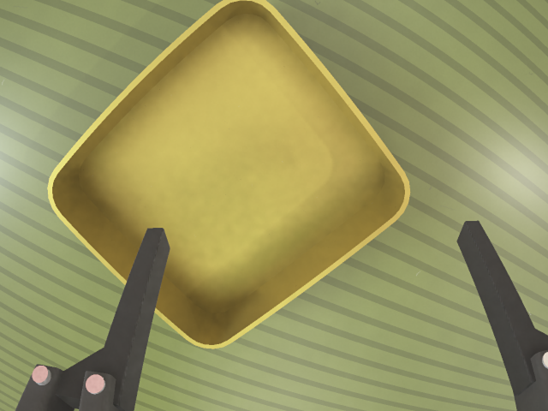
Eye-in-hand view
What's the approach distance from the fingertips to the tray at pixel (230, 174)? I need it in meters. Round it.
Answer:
Around 0.05 meters
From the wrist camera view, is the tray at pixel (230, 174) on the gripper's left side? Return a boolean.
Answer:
True
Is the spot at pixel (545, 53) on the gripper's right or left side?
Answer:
Right
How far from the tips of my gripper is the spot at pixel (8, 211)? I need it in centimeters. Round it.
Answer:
Around 16 centimeters
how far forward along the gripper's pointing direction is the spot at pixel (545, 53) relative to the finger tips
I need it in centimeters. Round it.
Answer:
Around 8 centimeters
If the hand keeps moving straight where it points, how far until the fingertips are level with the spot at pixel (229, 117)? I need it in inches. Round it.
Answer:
Around 2 inches
